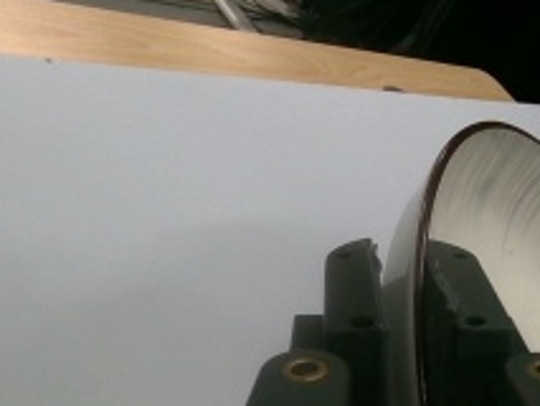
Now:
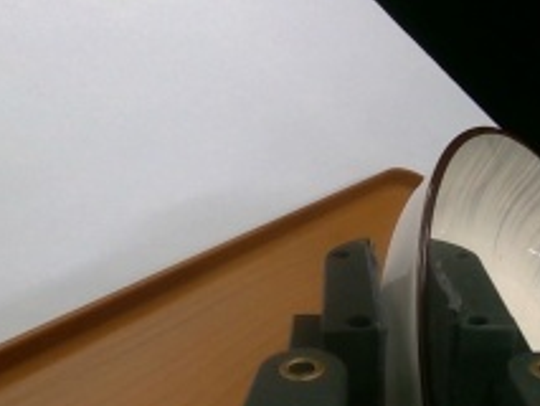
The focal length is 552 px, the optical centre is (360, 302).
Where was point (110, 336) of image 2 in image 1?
hidden
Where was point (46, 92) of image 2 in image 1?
[396, 176]
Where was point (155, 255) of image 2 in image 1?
hidden
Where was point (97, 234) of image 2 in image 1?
hidden
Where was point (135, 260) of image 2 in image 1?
hidden
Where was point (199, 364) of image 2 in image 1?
hidden
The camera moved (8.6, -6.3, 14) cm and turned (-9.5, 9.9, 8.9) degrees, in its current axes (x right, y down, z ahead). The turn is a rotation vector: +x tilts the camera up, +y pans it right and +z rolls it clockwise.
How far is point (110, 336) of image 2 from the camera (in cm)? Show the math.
Match in image 1: hidden, so can't triangulate
Depth by eye: about 20.6 cm
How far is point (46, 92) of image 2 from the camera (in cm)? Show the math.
Match in image 1: (396, 176)
Lens distortion: small
With the camera's turn undone = (396, 176) rotated by (9.5, -9.9, -8.9) degrees = (271, 77)
Shift in x = 271 - 46 = 225 px
Pixels from centre = 271 - 360 = -89 px
Depth = (focal length * move right - pixels from centre * move ahead) / shift = (552 * 8.6 - (-89) * 14) / 225 = (4747.2 - (-1246)) / 225 = 5993.2 / 225 = 26.6 cm
